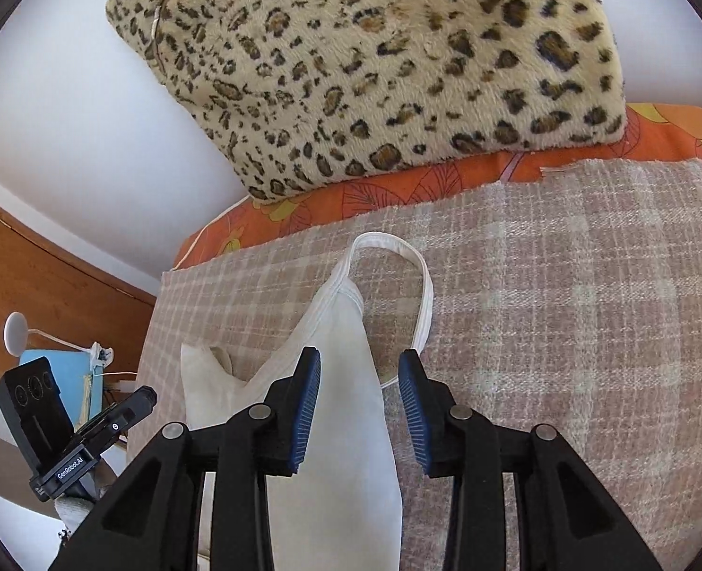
### Would you say the spot at (461, 171) is behind the spot at (234, 344), depth-wise, from the camera's view?
No.

### So how far away from us is the spot at (279, 329) in this picture? A rough figure will do.
8 in.

### Say which is more distant from the camera: the spot at (177, 266) or the spot at (178, 332).
The spot at (177, 266).

